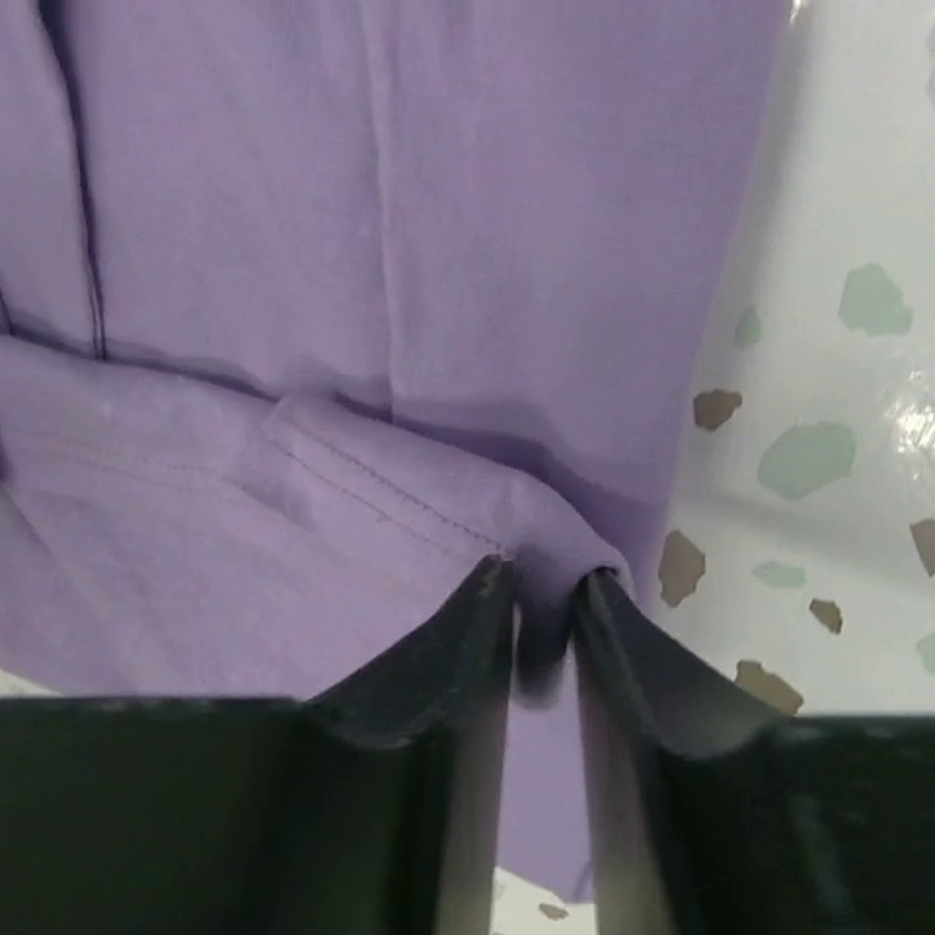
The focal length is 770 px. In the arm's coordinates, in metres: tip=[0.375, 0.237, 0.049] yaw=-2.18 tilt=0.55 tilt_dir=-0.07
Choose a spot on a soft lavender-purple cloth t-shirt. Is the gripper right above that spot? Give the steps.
Soft lavender-purple cloth t-shirt: at (308, 300)
Going straight down, the gripper lands at: (540, 571)
Gap right in the image ~ -0.066 m
Gap up in the image ~ 0.043 m
Image right, in the arm's axes = (cos(yaw), sin(yaw)) = (cos(-2.18), sin(-2.18)) = (-0.572, -0.820)
Image up, in the arm's axes = (-sin(yaw), cos(yaw)) = (0.820, -0.572)
Move = gap right * image right + gap up * image up = -0.066 * (-0.572, -0.820) + 0.043 * (0.820, -0.572) = (0.073, 0.030) m
Target = tip + move = (0.375, 0.237) + (0.073, 0.030) = (0.448, 0.267) m
Length of the move = sqrt(0.073**2 + 0.030**2) = 0.079 m
Lined up (within 0.02 m)? 0.079 >= 0.02, so no
